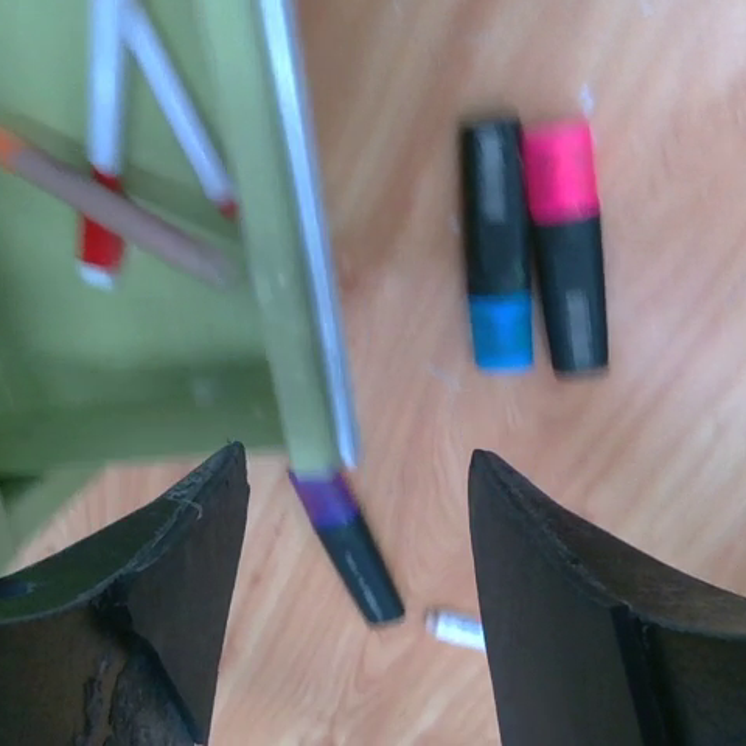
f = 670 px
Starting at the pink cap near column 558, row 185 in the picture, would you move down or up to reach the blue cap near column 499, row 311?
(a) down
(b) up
a
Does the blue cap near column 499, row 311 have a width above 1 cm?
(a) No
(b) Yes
b
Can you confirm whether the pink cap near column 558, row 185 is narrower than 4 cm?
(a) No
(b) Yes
b
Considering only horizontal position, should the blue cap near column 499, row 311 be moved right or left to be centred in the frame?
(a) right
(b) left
b
